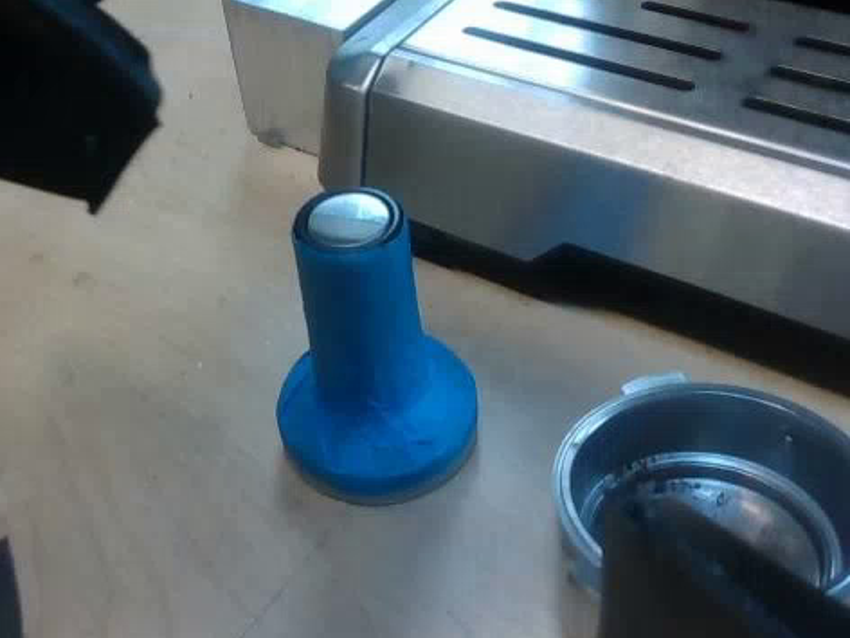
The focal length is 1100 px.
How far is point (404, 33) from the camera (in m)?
0.315
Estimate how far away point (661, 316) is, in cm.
29.2
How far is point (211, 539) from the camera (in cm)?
26.9
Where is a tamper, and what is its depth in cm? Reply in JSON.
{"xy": [373, 357], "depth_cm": 25.0}
